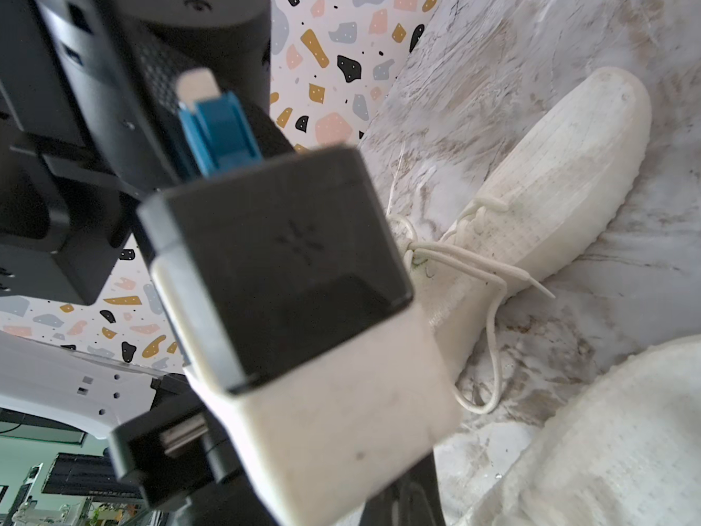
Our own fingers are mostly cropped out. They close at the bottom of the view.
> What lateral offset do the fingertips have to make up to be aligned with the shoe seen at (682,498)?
9.2 cm right, approximately.
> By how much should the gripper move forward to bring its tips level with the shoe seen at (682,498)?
The shoe seen at (682,498) is 1.4 cm ahead.
